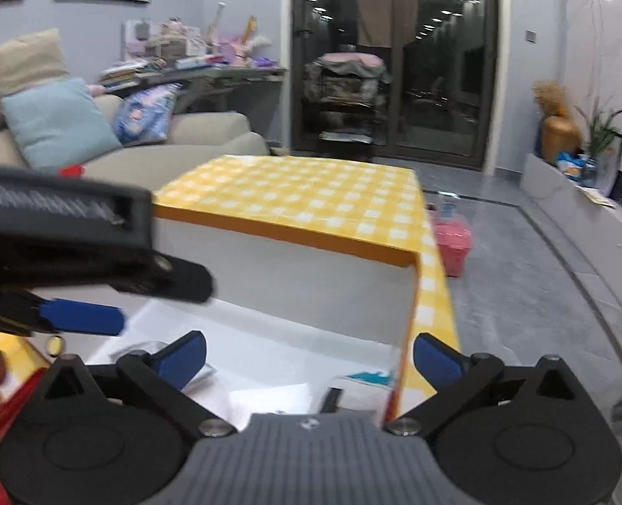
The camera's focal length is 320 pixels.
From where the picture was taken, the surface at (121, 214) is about 79 millimetres away.
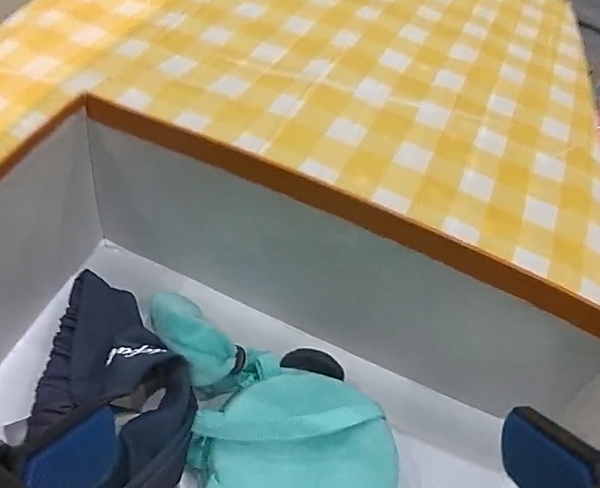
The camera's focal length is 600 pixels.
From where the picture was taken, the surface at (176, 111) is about 449 millimetres away.
